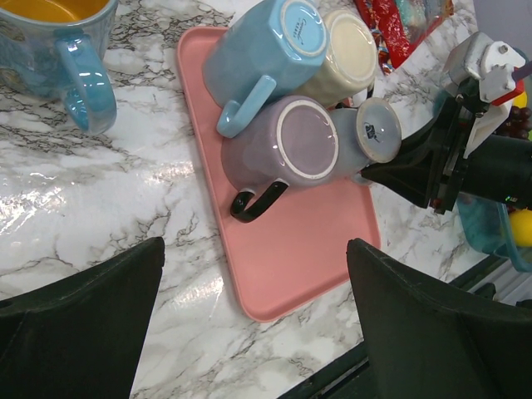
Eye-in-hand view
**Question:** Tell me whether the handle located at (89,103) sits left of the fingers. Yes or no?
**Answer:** yes

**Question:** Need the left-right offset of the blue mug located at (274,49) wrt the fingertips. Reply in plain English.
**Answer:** Relative to the jaws, the side-to-side position of the blue mug located at (274,49) is 0.5 inches to the right.

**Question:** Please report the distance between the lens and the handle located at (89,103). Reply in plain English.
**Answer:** Along the camera's viewing axis, the handle located at (89,103) is 7.4 inches out.

